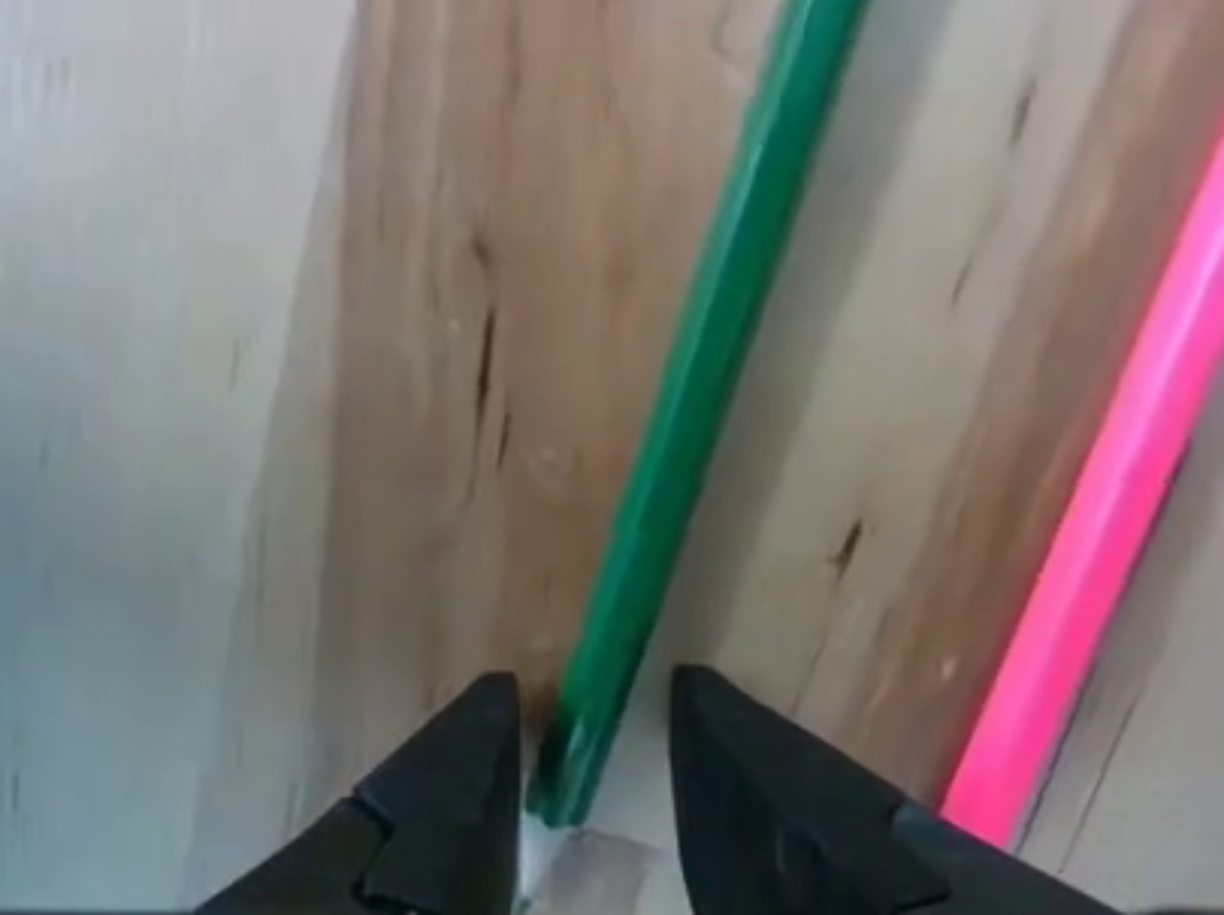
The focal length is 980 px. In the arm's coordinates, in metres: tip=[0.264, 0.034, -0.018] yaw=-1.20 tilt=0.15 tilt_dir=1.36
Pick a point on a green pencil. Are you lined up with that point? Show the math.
Green pencil: pixel (705, 348)
Where the gripper would land: (611, 723)
Error right in the picture ≈ 0.007 m
Error up in the picture ≈ 0.041 m
Picture right, in the arm's axes = (cos(yaw), sin(yaw)) = (cos(-1.20), sin(-1.20)) = (0.362, -0.932)
Picture up, in the arm's axes = (-sin(yaw), cos(yaw)) = (0.932, 0.362)
Move = error right · picture right + error up · picture up = 0.007 · (0.362, -0.932) + 0.041 · (0.932, 0.362) = (0.041, 0.008) m
Goal = tip + move = (0.264, 0.034) + (0.041, 0.008) = (0.305, 0.042) m
Distance to move = √(0.041² + 0.008²) = 0.042 m
Lined up (within 0.02 m)? 0.042 ≥ 0.02, so no
